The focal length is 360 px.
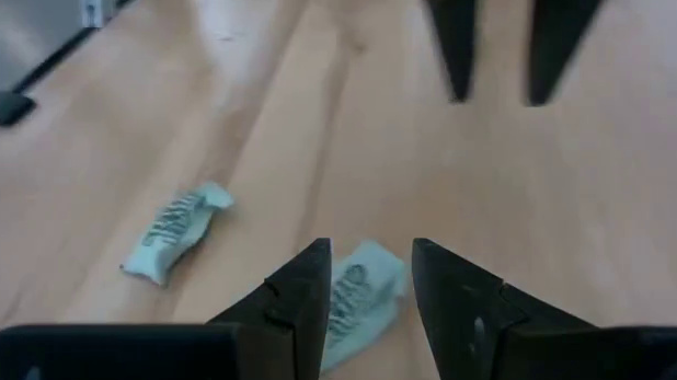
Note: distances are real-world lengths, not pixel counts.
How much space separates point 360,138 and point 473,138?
58 millimetres

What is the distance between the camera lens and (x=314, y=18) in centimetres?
27.9

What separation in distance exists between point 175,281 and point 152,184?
62 millimetres

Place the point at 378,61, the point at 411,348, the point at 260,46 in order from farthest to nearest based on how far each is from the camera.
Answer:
the point at 260,46, the point at 378,61, the point at 411,348

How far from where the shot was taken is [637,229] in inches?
5.52

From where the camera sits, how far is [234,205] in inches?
6.59

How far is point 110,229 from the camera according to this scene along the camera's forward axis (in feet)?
0.544

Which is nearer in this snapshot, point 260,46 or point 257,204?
point 257,204

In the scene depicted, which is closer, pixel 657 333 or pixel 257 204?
pixel 657 333

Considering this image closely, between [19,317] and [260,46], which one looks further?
[260,46]

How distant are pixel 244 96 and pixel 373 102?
0.081m

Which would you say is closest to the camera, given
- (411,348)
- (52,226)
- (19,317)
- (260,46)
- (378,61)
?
(411,348)

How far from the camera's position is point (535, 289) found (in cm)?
12.9

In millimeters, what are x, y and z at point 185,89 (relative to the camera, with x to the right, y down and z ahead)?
(-102, -67, 234)

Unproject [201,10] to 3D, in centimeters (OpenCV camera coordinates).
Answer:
(-12.3, -16.1, 31.2)

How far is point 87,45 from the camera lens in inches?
11.50

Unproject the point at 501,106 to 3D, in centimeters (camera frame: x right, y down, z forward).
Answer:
(8.9, -4.6, 19.2)

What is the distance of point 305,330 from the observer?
66 mm

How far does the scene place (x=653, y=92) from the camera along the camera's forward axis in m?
0.187

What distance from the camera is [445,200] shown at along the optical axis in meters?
0.158

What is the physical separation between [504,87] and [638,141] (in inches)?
2.73

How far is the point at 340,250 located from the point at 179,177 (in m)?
0.096

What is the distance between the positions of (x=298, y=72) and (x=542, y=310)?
0.678 ft
